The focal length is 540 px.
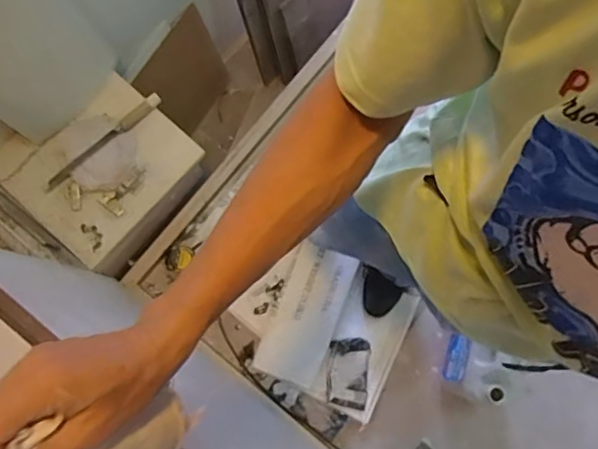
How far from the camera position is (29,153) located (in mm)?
1219

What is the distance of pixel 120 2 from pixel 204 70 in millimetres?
472

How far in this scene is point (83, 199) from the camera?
1.17 m

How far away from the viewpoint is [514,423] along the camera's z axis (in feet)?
4.29

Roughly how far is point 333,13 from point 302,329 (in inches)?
38.74

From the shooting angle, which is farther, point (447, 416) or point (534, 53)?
point (447, 416)

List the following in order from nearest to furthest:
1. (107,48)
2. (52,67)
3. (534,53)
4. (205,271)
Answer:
(534,53)
(205,271)
(52,67)
(107,48)

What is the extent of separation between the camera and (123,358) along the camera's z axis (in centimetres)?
35.6

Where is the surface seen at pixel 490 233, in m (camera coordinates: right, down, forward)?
(0.129, 0.006, 0.369)

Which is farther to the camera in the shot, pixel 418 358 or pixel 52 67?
pixel 418 358

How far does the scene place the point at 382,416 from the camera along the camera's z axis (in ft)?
4.16

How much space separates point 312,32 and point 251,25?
0.743ft

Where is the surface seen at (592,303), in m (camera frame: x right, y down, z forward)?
(0.179, 0.048, 0.337)

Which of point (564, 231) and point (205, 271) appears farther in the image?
point (205, 271)

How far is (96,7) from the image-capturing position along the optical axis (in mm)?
1151

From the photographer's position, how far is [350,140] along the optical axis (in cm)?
40.3

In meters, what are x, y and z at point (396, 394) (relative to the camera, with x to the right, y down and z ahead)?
(0.229, 0.401, 1.284)

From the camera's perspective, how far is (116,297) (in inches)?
51.75

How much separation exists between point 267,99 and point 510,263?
5.043ft

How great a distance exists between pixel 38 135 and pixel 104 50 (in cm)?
24.8

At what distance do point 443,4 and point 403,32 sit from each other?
1.29 inches

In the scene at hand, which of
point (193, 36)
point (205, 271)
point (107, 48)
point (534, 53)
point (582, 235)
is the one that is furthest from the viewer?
point (193, 36)

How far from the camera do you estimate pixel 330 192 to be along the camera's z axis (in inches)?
15.82
